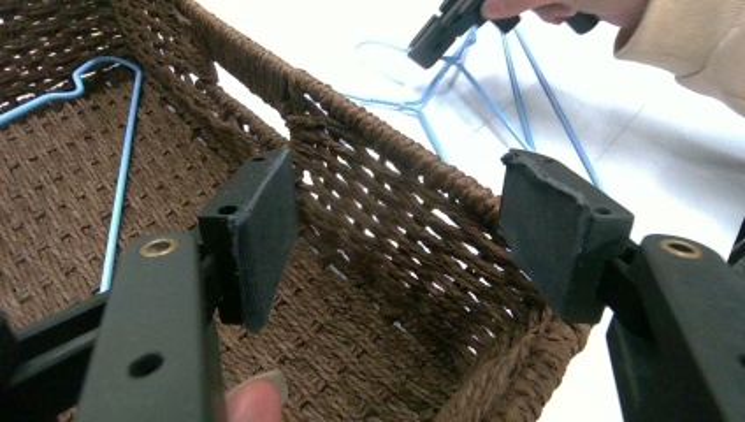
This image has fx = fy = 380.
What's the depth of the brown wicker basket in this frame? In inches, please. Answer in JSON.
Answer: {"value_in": 8.0}
